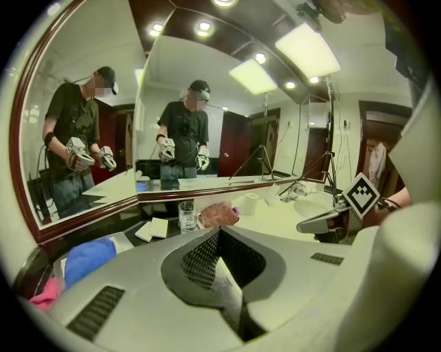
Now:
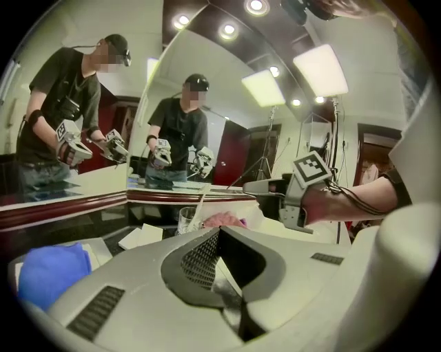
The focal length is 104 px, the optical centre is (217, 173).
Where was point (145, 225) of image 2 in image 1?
[153, 218]
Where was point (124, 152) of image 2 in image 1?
moved
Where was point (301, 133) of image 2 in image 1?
[301, 115]
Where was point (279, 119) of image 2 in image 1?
[276, 104]
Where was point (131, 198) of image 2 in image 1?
[141, 199]
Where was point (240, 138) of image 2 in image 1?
[240, 126]
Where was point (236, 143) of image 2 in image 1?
[237, 132]
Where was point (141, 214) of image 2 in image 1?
[151, 211]
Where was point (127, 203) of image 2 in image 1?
[138, 204]
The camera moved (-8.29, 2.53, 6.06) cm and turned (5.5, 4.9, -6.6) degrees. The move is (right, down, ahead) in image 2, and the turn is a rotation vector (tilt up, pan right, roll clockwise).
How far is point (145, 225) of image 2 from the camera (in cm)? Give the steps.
In image 1: (153, 218)
Lens distortion: too large to triangulate
Depth by eye ~ 26.1 cm
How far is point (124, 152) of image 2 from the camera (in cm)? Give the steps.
In image 1: it moved, so can't triangulate
Depth by eye ~ 22.2 cm
